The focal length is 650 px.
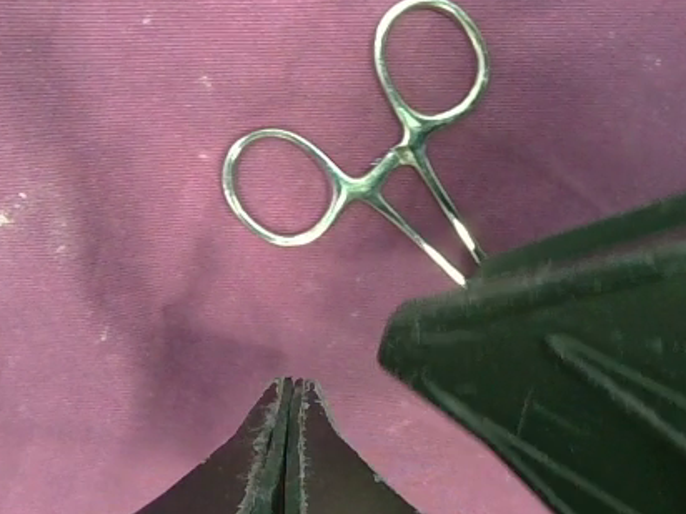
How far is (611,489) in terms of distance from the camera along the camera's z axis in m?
0.100

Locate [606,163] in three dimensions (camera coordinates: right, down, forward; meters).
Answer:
(0.064, -0.023, 0.159)

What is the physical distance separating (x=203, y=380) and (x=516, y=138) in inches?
3.74

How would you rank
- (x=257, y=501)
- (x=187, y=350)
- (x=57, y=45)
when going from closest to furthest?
(x=257, y=501)
(x=57, y=45)
(x=187, y=350)

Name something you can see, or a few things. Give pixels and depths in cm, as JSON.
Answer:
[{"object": "thin metal clamp", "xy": [362, 180], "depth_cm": 15.0}]

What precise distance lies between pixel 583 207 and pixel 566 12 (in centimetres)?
4.6

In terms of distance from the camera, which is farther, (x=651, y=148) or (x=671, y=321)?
(x=651, y=148)

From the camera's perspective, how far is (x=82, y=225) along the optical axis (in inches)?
5.55

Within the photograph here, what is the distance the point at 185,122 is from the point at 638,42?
0.342 ft

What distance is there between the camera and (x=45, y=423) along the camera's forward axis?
155 millimetres

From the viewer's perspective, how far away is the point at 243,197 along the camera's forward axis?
147mm

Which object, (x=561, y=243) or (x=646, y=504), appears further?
(x=561, y=243)

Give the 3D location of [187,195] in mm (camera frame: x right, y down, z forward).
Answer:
(-35, -14, 144)

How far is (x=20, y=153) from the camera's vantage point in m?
0.134

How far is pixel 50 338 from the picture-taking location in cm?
14.8

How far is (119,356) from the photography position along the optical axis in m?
0.153

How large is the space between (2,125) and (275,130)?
56mm

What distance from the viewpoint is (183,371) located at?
0.157m
